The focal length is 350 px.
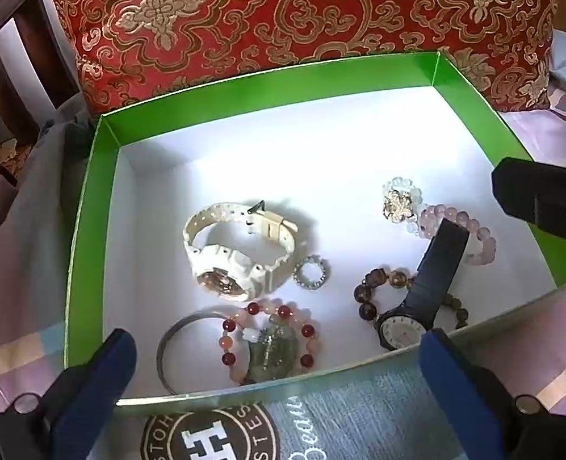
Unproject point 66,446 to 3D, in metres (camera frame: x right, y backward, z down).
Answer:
(-0.051, -0.059, 0.051)

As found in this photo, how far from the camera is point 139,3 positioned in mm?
174

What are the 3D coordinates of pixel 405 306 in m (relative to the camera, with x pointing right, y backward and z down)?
(0.065, -0.175, 0.041)

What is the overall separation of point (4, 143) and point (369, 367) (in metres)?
0.52

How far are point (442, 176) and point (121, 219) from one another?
25.1 cm

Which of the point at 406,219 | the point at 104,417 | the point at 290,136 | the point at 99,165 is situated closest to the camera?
the point at 104,417

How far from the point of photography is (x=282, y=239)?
0.753 ft

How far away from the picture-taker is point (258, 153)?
0.944 feet

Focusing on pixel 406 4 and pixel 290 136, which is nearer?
pixel 406 4

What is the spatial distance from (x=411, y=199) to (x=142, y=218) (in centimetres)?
20.6

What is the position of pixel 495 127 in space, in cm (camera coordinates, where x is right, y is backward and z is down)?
(14.6, -20.1, -7.1)

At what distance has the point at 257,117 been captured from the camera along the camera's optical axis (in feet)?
0.88

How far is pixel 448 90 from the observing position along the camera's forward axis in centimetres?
24.7

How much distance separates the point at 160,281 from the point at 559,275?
0.869 ft

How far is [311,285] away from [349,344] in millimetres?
45

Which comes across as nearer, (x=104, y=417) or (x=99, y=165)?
(x=104, y=417)

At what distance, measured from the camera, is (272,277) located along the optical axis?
21.0 cm

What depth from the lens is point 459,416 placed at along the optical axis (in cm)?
7.6

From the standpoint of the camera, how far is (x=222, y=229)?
9.99 inches

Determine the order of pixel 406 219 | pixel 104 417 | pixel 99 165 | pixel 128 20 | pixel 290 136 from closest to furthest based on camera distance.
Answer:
pixel 104 417
pixel 128 20
pixel 99 165
pixel 406 219
pixel 290 136

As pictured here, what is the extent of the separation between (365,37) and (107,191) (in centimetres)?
21.5

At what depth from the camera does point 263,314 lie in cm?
21.5

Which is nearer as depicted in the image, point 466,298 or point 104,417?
point 104,417
